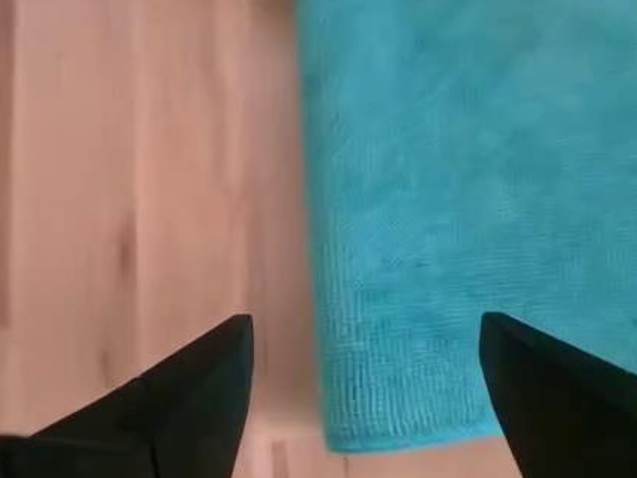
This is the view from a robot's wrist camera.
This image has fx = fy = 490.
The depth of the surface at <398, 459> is 0.158 m.
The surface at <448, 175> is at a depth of 0.165 m.
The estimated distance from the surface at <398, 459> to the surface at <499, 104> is 0.125 m.
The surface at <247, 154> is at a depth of 0.171 m.
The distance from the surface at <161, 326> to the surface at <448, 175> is 0.110 m.
